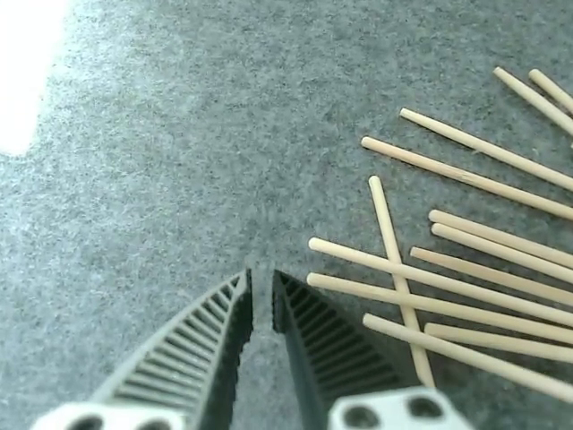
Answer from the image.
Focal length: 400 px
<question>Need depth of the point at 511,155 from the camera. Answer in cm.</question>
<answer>Estimated at 20.6 centimeters.</answer>
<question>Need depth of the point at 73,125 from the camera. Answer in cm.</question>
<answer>Estimated at 22.4 centimeters.</answer>
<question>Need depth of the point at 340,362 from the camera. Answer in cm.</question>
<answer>Estimated at 9.2 centimeters.</answer>
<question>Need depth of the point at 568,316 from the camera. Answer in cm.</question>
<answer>Estimated at 16.9 centimeters.</answer>
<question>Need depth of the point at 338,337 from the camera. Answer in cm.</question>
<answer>Estimated at 10.1 centimeters.</answer>
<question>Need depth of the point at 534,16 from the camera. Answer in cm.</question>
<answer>Estimated at 25.5 centimeters.</answer>
